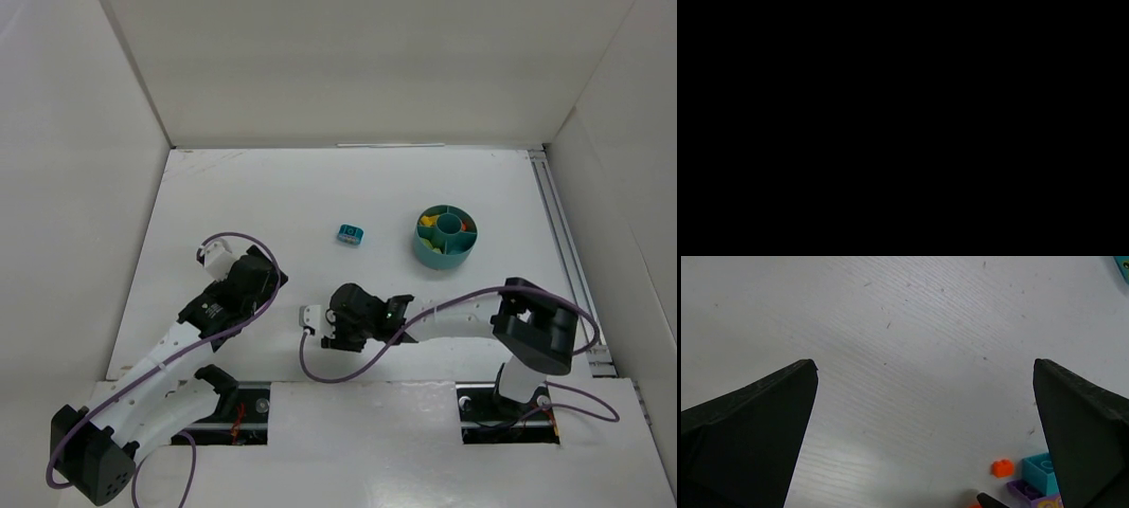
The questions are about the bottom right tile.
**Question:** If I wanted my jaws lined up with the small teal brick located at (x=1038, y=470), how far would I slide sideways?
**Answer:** 9.1 centimeters to the right

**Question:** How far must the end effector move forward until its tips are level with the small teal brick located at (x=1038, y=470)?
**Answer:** 1.6 centimeters

